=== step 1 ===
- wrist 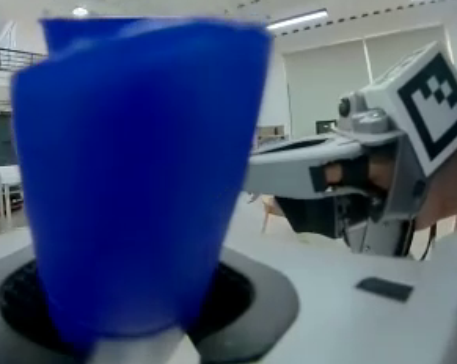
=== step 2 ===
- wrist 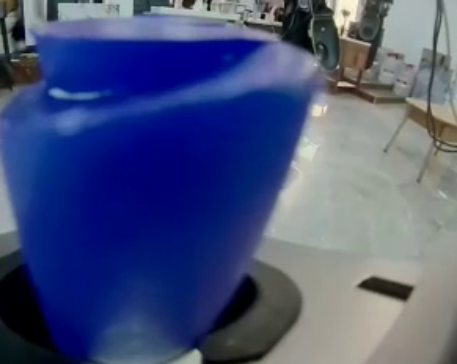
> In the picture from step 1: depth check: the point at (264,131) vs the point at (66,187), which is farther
The point at (264,131).
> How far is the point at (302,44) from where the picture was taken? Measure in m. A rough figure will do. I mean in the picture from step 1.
About 4.6 m.
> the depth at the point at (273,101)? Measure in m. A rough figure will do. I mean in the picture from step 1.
About 5.2 m.
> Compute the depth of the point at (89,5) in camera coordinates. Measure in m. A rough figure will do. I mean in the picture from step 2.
About 1.1 m.
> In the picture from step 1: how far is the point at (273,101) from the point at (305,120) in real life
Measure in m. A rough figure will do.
About 0.8 m.
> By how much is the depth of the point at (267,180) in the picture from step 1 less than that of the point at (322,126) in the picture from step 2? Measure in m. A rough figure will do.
2.0 m.
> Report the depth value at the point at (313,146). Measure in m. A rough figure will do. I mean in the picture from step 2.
About 1.9 m.
